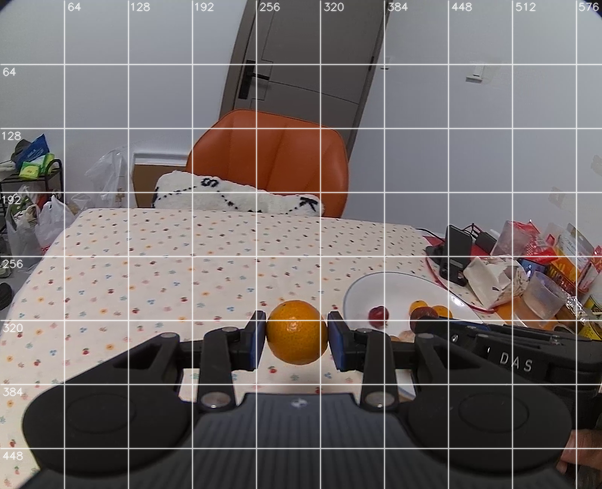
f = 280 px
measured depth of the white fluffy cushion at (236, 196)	733 millimeters
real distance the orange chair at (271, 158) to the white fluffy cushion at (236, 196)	181 millimeters
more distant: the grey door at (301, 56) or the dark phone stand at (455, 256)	The grey door
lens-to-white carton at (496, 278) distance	393 millimeters
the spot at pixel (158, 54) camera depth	1124 millimeters
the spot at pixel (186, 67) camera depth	1229 millimeters
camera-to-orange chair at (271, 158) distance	821 millimeters
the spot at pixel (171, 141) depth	1445 millimeters
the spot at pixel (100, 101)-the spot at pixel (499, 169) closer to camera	The spot at pixel (499, 169)
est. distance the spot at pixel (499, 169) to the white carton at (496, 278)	700 millimeters
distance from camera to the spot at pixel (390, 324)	323 millimeters
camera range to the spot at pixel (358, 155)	1732 millimeters
